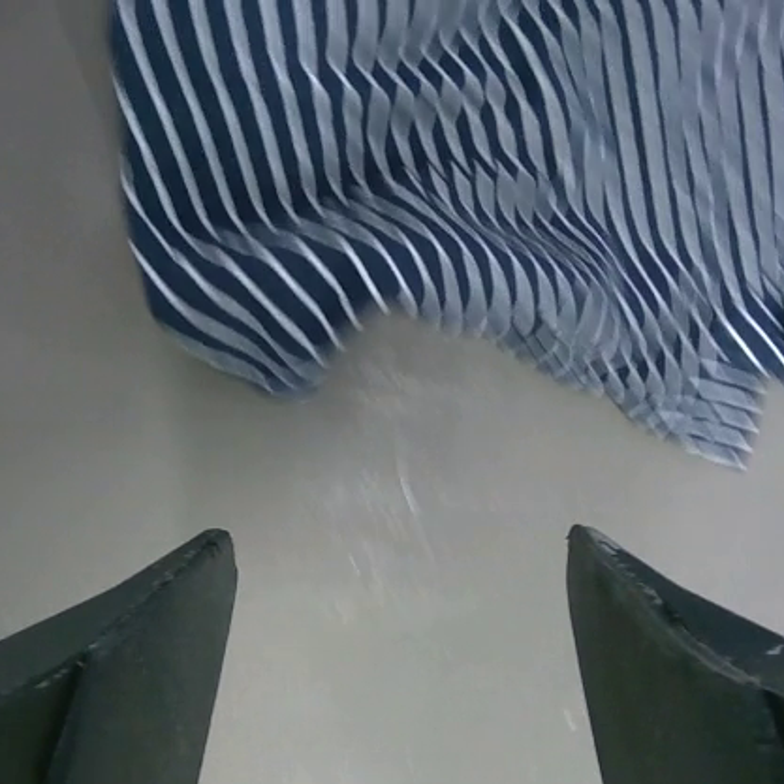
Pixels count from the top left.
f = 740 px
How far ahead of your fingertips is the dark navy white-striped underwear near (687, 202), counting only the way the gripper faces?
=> The dark navy white-striped underwear near (687, 202) is 10.1 cm ahead.
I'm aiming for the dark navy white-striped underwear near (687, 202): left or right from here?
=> That's right.
